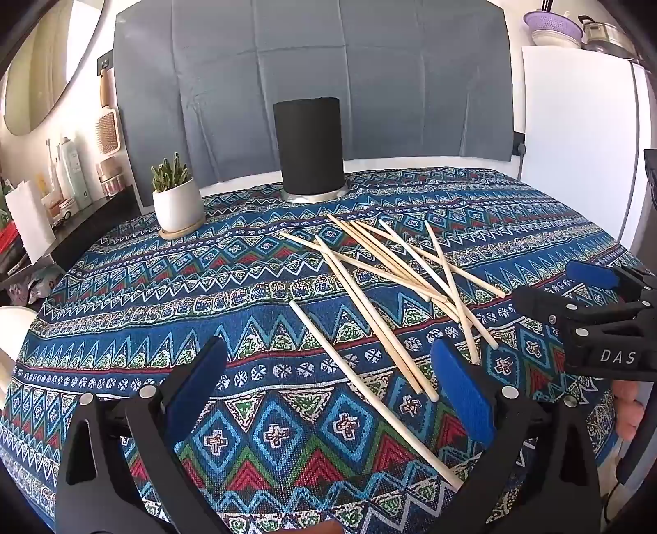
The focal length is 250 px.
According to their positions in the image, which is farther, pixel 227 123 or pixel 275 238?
pixel 227 123

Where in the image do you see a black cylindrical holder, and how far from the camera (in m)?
(308,146), 0.344 m

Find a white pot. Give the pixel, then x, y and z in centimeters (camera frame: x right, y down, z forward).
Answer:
(176, 197), at (-21.3, -9.8, 30.2)

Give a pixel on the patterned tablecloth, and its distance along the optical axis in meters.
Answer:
(164, 312), 0.195 meters

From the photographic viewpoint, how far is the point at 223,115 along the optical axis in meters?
0.474

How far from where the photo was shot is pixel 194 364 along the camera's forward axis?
80 millimetres

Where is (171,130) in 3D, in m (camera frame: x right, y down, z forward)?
(-0.378, -0.331, 0.458)

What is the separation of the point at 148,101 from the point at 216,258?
1.692 feet

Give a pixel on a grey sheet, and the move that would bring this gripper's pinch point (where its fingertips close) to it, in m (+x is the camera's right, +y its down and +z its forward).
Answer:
[312,74], offset (-0.036, -0.480, 0.328)

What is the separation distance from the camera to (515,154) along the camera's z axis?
0.658m

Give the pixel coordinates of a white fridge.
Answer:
[574,136]

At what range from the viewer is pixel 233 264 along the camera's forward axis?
0.254m

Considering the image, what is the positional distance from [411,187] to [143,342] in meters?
0.452

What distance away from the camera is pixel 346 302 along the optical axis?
0.198m

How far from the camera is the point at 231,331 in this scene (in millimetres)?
178

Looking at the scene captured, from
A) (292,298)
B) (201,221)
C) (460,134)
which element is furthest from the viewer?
(460,134)

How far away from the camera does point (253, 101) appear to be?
0.470 metres

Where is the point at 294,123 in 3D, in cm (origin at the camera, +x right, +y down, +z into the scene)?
(-4.9, -21.0, 32.5)

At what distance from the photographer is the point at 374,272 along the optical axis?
0.213 metres

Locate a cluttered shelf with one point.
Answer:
[61,193]

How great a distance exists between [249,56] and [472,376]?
65.5cm

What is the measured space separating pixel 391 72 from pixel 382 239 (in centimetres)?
51.1

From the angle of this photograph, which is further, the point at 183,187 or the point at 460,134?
the point at 460,134
